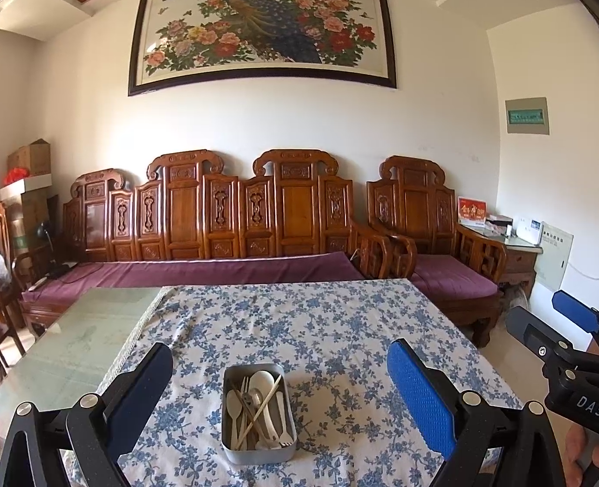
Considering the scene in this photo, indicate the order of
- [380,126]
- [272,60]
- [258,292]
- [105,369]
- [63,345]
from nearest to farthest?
[105,369] < [63,345] < [258,292] < [272,60] < [380,126]

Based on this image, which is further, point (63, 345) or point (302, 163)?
point (302, 163)

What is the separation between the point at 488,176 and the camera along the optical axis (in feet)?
5.778

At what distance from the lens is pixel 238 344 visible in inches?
25.56

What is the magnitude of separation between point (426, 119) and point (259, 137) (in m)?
1.181

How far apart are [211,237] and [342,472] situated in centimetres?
146.9

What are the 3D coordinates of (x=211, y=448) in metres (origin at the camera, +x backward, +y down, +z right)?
(-0.343, 0.351, -0.147)

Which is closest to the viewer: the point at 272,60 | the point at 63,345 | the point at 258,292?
the point at 63,345

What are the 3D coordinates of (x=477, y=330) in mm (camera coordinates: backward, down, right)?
(-1317, 497, 1111)

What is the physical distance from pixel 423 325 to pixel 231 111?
155.5 cm

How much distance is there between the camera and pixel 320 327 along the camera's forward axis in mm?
738

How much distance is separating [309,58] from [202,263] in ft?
4.830

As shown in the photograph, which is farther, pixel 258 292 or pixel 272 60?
pixel 272 60

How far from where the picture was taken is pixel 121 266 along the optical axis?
1414 mm

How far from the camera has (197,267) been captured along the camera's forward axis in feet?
4.675

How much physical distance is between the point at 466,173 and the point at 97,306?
2393 millimetres

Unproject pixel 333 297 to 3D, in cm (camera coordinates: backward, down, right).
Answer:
(-90.5, 18.4, 11.8)

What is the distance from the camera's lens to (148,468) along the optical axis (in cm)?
27.5

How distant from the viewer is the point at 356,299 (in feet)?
2.934

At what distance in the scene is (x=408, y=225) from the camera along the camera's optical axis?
169.3 cm

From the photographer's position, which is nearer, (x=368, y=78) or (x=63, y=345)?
(x=63, y=345)

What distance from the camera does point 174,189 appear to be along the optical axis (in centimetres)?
154.1

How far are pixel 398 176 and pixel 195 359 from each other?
1.603 meters
